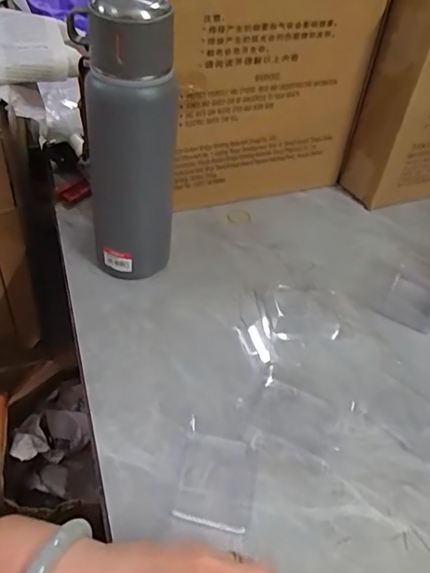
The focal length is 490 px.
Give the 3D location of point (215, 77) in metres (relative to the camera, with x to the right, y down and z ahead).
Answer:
(0.001, -0.226, 0.513)

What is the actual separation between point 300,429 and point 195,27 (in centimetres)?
38.5

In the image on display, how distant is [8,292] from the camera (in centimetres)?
70.3

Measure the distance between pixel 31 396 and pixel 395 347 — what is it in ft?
1.678

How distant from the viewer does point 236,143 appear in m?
0.587

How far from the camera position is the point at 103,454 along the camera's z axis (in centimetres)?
39.0

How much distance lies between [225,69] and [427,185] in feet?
1.103

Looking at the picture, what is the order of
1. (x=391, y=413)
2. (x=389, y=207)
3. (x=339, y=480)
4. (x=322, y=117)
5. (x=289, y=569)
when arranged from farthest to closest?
(x=389, y=207) → (x=322, y=117) → (x=391, y=413) → (x=339, y=480) → (x=289, y=569)

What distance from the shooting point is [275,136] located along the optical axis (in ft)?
1.981

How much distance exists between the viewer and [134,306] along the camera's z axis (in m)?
0.504

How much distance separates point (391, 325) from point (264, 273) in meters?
0.141

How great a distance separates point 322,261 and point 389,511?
273mm

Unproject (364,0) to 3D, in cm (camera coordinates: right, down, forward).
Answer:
(16.3, -31.2, 51.9)

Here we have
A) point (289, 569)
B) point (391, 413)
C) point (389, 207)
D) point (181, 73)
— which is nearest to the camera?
point (289, 569)

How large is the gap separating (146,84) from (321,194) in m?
0.359

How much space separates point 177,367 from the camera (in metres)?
0.458

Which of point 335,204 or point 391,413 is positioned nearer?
point 391,413

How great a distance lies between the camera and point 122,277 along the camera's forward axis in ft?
1.731

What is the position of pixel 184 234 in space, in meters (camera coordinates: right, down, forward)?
(-0.037, -0.064, 0.588)

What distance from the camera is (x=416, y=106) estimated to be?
0.568m

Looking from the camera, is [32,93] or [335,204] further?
[335,204]

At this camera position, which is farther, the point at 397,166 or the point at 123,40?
the point at 397,166

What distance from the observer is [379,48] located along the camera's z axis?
1.867ft
